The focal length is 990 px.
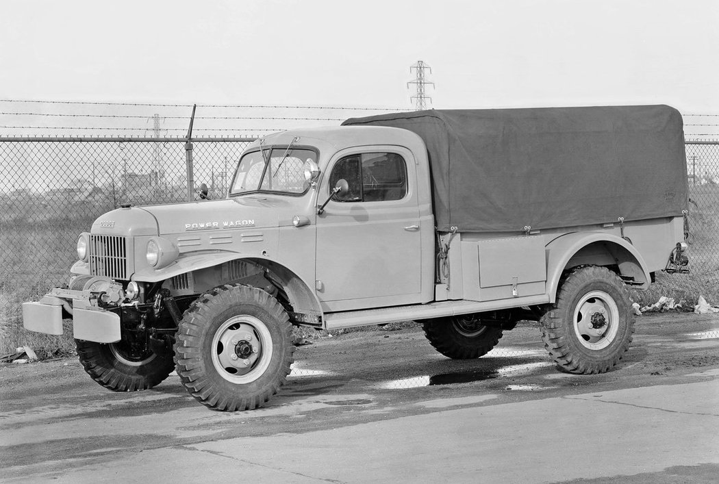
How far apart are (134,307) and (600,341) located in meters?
4.62

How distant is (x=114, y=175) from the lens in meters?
15.7

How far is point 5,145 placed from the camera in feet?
42.3

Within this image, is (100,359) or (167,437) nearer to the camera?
(167,437)

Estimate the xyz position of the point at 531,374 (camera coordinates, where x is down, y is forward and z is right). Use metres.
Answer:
(1.31, 9.75, 1.69)

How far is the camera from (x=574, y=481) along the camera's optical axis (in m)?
5.70

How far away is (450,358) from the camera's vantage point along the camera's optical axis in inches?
429

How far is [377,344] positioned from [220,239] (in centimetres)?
406

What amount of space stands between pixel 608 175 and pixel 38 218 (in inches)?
766

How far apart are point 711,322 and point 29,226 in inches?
617

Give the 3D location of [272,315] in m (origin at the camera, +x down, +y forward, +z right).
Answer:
(0.62, 8.35, -0.73)

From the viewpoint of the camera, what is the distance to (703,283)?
50.3 ft

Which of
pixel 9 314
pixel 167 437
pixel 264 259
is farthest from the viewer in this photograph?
pixel 9 314

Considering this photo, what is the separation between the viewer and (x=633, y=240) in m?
10.3

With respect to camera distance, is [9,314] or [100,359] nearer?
[100,359]

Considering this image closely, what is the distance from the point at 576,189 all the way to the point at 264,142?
3.14m

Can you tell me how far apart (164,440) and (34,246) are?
12901 millimetres

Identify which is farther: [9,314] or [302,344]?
[9,314]

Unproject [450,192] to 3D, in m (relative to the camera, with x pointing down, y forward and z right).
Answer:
(-0.46, 9.27, 0.86)

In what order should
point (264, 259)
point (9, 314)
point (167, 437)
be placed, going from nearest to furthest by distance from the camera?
point (167, 437)
point (264, 259)
point (9, 314)

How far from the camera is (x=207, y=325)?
803cm

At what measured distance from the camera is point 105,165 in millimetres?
15852

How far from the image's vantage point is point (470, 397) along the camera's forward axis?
8.55 m
